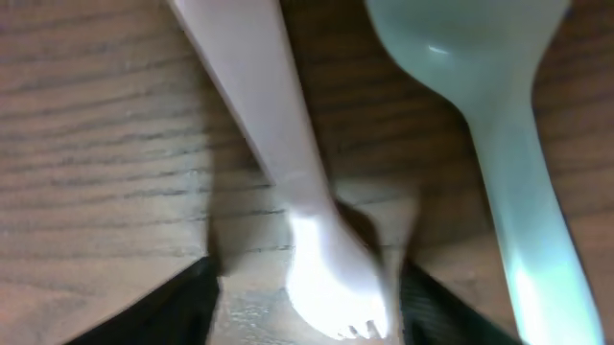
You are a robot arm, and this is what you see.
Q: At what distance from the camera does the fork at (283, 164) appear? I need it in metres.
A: 0.076 m
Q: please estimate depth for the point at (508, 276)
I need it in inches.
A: 3.6 in
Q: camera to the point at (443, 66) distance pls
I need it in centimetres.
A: 6.2 cm
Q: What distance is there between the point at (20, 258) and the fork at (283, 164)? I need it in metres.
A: 0.097 m
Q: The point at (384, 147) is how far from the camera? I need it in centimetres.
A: 7.5 cm
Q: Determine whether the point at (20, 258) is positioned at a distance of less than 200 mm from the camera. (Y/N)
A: Y
